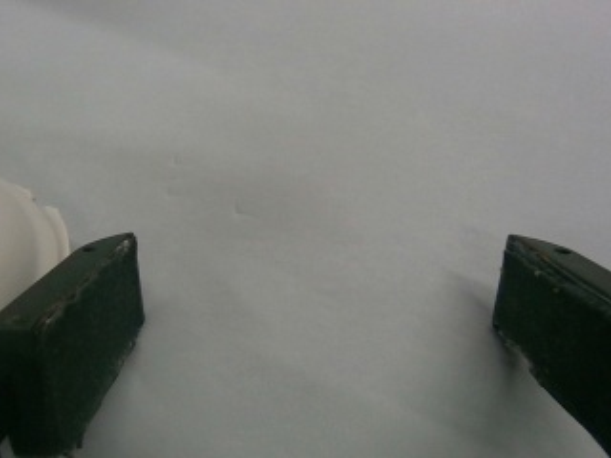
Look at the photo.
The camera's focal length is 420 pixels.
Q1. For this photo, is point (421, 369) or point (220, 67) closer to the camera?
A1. Point (421, 369)

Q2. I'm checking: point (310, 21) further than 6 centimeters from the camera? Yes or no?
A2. Yes

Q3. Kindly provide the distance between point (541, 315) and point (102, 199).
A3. 10.9 centimeters

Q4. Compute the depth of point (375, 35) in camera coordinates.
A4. 15.4 centimeters

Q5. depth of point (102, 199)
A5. 11.3 centimeters

